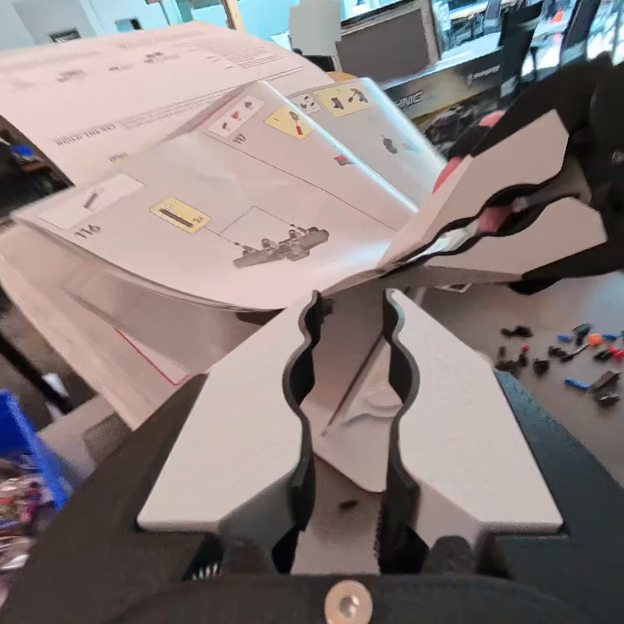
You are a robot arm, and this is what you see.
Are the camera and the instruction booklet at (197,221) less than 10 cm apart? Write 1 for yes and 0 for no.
0

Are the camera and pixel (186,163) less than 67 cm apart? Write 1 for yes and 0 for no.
1

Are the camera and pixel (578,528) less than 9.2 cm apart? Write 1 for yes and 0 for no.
1

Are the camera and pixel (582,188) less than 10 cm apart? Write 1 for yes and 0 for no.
0

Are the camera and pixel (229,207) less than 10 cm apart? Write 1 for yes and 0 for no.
0

